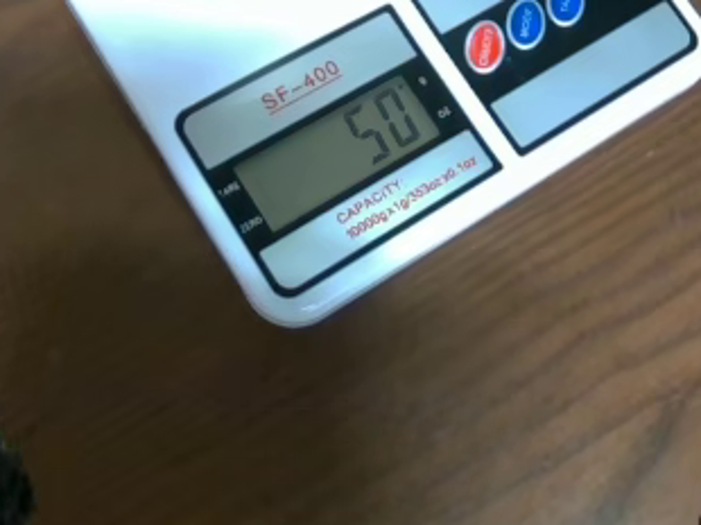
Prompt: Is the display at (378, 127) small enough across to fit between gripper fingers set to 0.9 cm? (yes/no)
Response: No

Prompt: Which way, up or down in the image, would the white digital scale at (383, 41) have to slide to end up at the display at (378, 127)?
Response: Down

